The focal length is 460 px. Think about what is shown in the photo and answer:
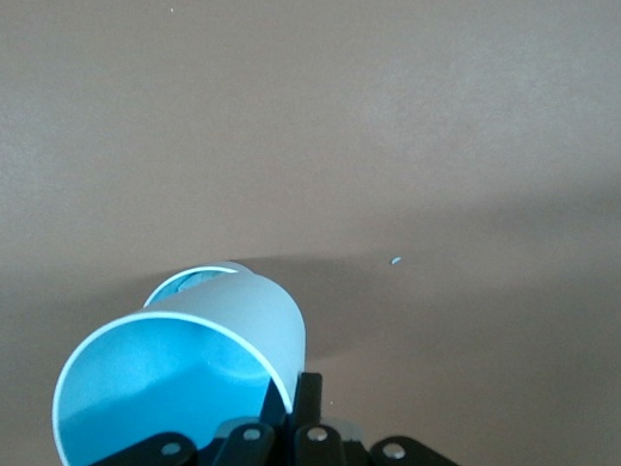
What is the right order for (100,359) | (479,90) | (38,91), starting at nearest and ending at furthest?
(100,359)
(38,91)
(479,90)

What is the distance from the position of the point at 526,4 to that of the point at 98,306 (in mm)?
360

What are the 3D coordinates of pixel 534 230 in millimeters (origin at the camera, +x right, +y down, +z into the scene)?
(166, -2, 336)

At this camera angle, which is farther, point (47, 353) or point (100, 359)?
point (47, 353)

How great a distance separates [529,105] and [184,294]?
27.7cm

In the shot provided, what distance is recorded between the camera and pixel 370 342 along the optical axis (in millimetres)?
333

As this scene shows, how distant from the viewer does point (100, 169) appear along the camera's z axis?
1.000 feet

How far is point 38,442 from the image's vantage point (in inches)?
12.54

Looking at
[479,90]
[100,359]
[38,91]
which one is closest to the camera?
[100,359]

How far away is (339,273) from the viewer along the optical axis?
32.6cm

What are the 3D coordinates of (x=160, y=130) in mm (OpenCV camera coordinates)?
(-98, -66, 306)

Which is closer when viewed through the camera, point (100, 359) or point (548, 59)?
point (100, 359)

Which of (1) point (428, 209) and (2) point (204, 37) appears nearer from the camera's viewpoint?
(2) point (204, 37)

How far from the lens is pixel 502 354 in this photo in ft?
1.126

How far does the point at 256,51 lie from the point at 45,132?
144mm

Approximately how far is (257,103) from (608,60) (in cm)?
25.5

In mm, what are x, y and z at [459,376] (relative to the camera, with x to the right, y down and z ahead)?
(112, 108, 342)

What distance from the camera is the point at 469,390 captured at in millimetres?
344

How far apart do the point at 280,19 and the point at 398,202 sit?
0.145 metres

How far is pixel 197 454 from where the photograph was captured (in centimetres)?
11.7

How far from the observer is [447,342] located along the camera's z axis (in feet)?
1.110

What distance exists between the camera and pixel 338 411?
0.336 metres

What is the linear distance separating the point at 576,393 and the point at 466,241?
15.5cm
